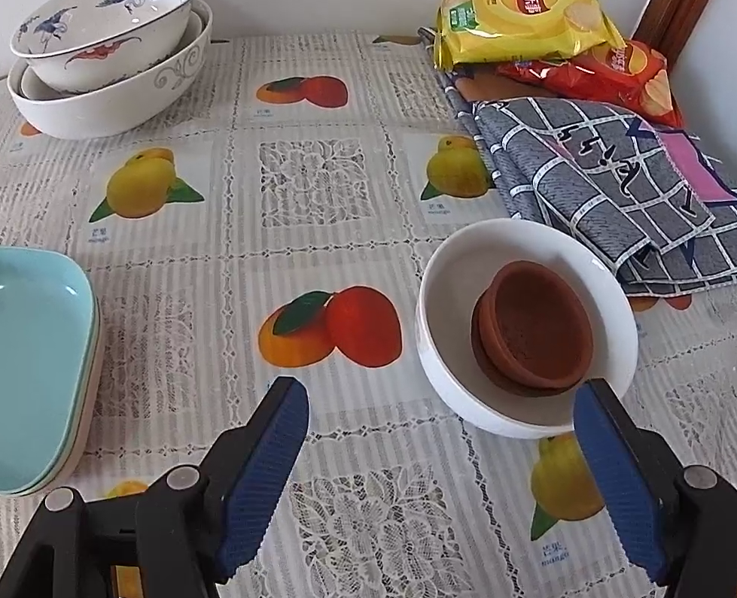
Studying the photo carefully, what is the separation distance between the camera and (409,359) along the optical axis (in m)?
0.266

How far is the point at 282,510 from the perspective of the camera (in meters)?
0.216

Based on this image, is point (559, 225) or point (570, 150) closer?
point (559, 225)

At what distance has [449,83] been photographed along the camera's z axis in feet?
1.360

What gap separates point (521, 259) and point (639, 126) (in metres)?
0.216

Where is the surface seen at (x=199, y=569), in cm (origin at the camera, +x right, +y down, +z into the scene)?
(-2.8, 4.2, 6.0)

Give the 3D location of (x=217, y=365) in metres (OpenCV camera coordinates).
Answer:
(-0.086, 0.038, 0.252)

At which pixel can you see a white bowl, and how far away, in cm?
(438, 315), 23.0 cm

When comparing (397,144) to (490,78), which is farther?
(490,78)

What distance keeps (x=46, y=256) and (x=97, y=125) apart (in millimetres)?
127

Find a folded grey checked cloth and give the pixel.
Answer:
(622,195)

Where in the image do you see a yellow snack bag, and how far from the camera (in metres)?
(525,25), 0.363 metres

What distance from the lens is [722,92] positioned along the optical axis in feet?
1.437

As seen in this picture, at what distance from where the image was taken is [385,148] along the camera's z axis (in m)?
0.354

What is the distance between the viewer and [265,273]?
0.941ft

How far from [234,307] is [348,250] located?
3.28 inches

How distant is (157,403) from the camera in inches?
9.33

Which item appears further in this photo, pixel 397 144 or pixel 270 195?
pixel 397 144

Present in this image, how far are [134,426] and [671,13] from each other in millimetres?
756

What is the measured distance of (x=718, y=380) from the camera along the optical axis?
270 mm
